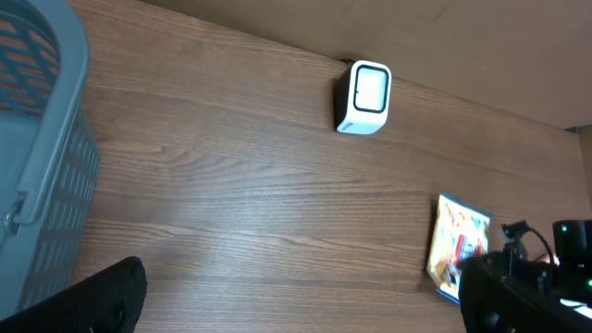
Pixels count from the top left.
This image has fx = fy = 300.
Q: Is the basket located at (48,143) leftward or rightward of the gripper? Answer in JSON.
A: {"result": "left"}
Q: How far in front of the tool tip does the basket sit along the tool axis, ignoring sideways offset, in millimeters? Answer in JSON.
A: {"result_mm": 110}
